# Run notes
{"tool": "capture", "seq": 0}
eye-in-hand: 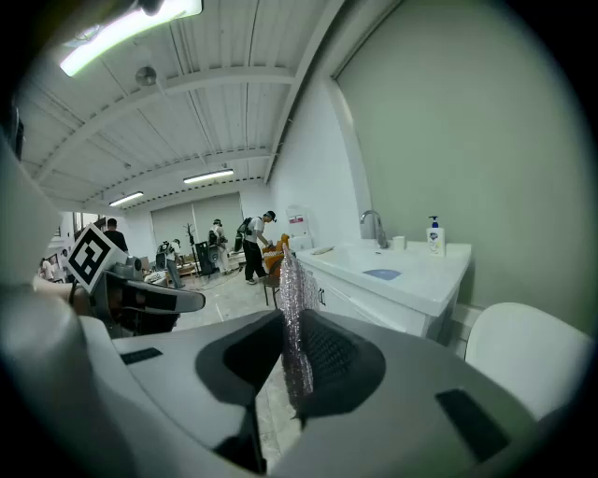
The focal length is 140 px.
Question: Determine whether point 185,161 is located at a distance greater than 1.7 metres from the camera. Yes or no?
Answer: Yes

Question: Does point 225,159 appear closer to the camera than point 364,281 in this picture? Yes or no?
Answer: No

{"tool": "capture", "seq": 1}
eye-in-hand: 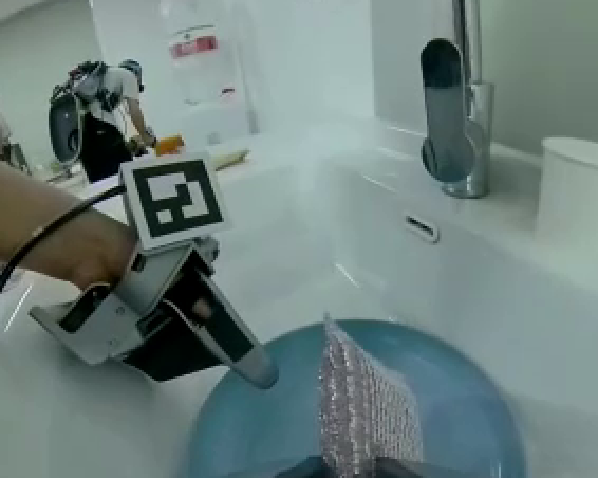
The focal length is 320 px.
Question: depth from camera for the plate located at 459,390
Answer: 0.23 metres from the camera.

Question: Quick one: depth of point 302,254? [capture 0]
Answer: The depth is 1.12 metres.

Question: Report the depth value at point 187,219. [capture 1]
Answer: Approximately 0.21 metres.

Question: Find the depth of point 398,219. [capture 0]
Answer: Its depth is about 0.91 metres.

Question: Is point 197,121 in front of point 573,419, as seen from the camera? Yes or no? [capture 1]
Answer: No

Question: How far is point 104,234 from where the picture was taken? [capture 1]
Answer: That's 0.22 metres.

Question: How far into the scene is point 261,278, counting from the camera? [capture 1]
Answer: Somewhere near 0.47 metres.

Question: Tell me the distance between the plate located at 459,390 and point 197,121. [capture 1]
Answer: About 1.43 metres, straight-line.

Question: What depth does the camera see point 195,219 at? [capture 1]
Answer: It's roughly 0.22 metres from the lens.

